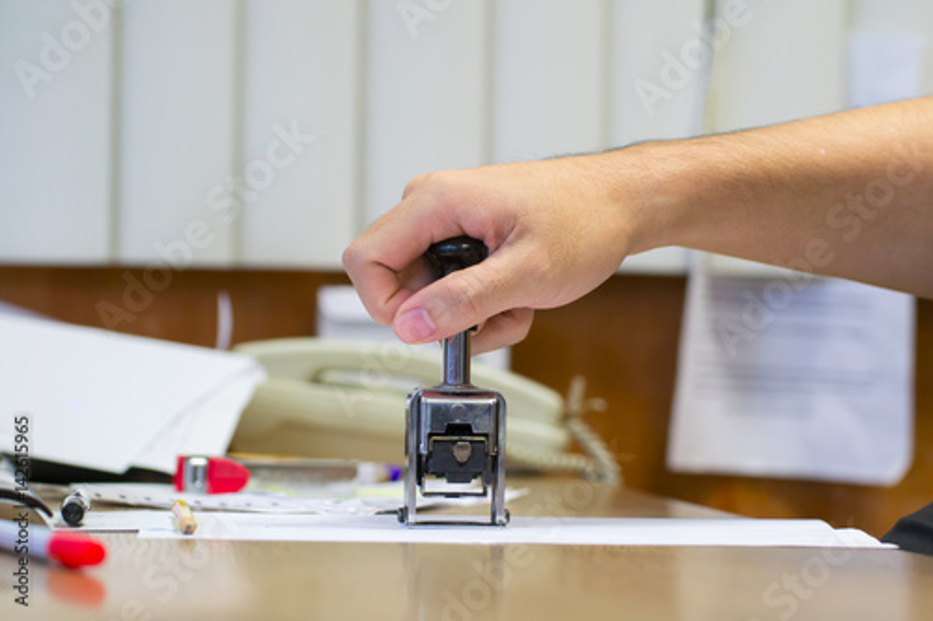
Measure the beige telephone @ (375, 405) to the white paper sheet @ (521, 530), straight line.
32.0cm
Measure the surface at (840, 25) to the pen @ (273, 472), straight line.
53.9cm
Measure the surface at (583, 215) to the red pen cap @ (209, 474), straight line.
21.6cm
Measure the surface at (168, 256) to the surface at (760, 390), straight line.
41.9cm
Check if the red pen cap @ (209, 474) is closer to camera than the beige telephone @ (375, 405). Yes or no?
yes
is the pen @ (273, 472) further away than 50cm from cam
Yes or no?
yes
